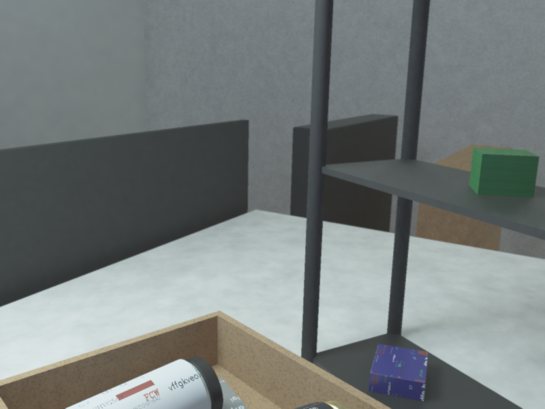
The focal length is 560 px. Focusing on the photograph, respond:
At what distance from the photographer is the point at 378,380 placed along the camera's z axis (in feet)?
2.282

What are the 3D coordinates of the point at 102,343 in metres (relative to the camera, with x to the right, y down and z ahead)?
(-0.248, 0.202, 0.822)

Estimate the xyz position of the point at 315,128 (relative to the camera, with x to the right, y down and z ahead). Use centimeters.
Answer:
(5.3, -9.5, 70.3)

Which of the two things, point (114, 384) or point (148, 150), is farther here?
point (148, 150)

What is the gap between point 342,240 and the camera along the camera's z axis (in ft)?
4.397

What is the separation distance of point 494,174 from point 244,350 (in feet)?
1.202

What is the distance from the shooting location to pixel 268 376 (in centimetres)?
68.2

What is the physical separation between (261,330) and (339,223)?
46.43 inches

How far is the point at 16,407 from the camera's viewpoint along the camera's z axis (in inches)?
23.31

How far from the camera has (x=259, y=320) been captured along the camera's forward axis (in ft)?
2.977

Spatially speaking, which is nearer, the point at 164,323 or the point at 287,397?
the point at 287,397

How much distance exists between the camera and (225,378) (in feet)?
2.402

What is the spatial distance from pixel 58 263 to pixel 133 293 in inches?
7.01

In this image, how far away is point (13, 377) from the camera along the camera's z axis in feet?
1.937

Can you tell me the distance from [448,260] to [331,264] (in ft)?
0.857

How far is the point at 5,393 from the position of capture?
0.581m

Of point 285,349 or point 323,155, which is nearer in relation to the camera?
point 285,349
